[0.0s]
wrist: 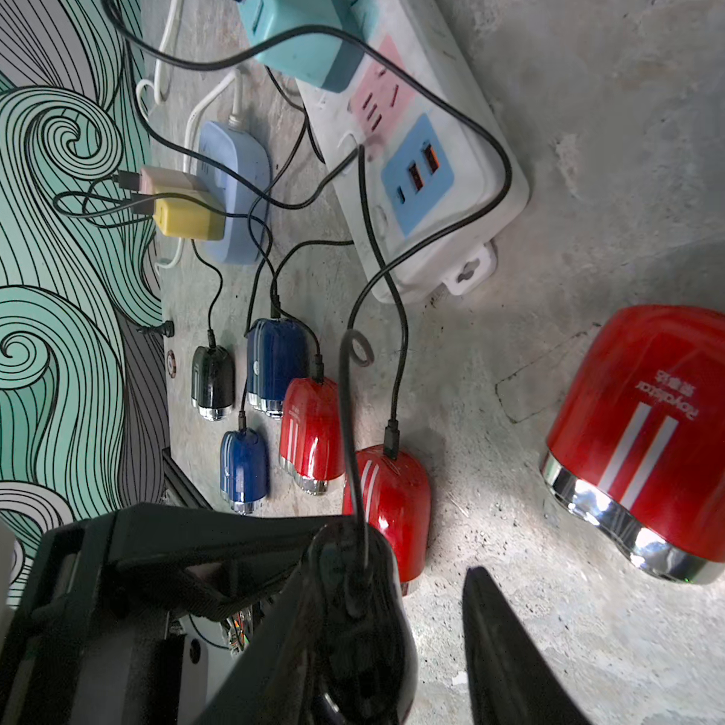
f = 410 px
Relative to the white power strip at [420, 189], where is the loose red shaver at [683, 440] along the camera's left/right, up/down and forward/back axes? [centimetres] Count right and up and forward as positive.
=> [+6.3, -8.5, -6.2]
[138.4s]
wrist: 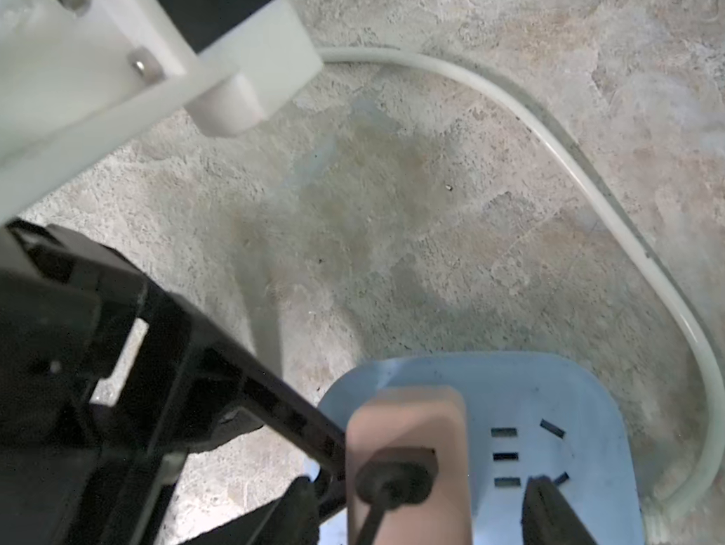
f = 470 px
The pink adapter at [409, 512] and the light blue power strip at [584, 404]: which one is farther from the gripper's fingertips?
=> light blue power strip
